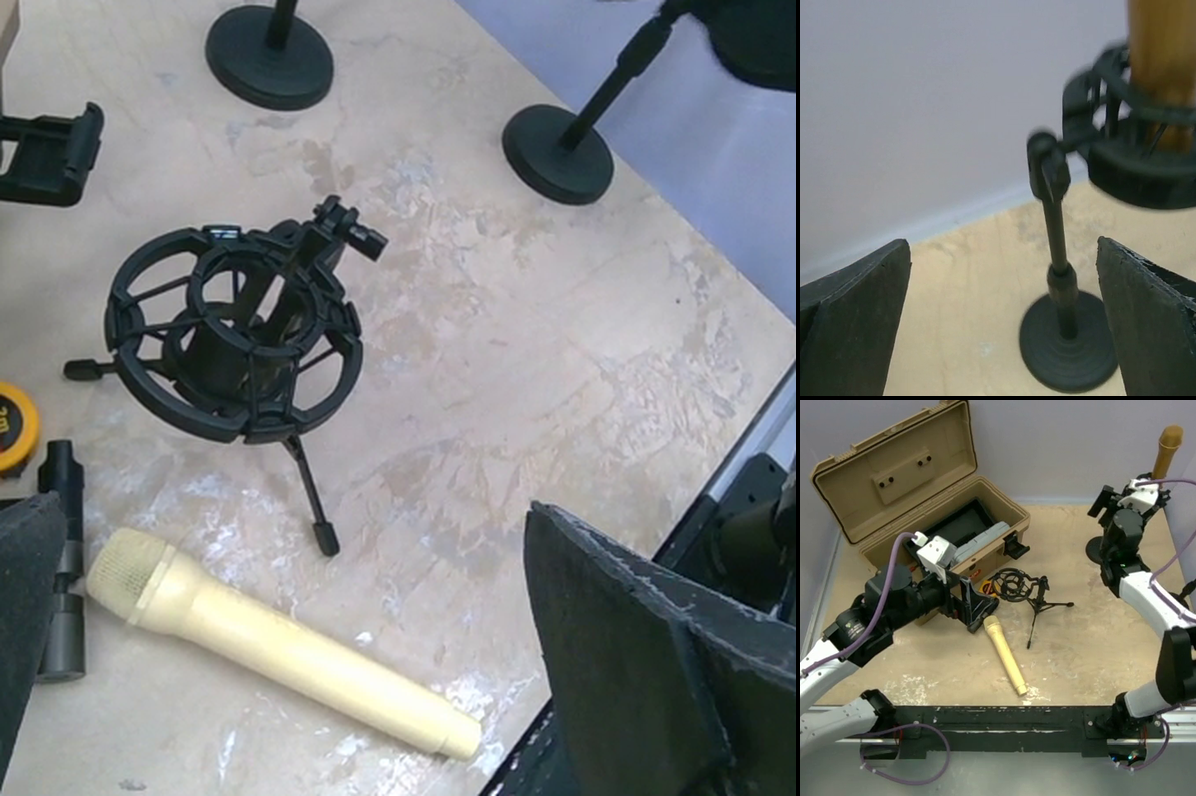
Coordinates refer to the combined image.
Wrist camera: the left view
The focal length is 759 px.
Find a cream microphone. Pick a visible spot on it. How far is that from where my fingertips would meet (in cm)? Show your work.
Where the fingertips would meet: pixel (295, 517), depth ≈ 14.8 cm
Cream microphone: pixel (280, 642), depth ≈ 40.3 cm
Ahead = object depth − fingertip depth = 40.3 − 14.8 = 25.5 cm
Right of the fingertips ≈ -2.1 cm
Down from the fingertips ≈ 10.9 cm
Straight-line distance = √(ahead² + right² + down²) = √(25.5² + (-2.1)² + 10.9²) = 27.8 cm
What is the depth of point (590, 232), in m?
0.675
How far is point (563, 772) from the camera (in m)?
0.450
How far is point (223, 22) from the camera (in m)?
0.630
